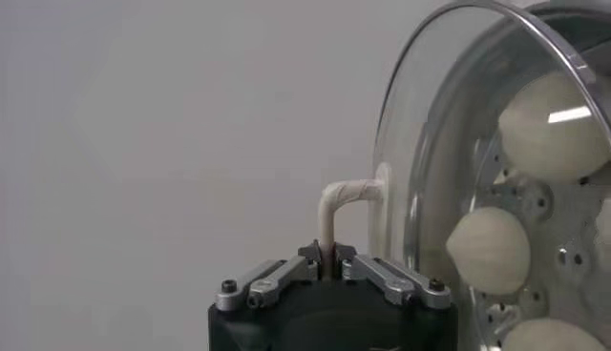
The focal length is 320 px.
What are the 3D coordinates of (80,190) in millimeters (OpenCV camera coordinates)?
(-377, 16, 523)

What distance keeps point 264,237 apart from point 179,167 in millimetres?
183

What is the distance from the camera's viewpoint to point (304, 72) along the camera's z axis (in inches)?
21.01

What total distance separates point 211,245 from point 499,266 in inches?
16.29

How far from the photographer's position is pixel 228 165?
0.52 meters

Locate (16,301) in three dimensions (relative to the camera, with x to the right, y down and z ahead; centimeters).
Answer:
(-48.4, 20.3, 52.4)

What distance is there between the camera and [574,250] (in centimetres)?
23.3

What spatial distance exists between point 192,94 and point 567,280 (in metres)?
0.53

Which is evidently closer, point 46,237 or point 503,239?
point 503,239

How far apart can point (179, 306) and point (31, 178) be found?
12.88 inches

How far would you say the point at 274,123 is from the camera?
52.3cm

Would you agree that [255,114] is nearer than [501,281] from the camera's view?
No

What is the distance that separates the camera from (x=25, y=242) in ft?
1.71

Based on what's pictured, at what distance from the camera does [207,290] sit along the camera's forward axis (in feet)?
1.72

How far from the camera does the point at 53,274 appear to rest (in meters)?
0.52

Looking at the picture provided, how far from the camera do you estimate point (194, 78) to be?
1.714 ft
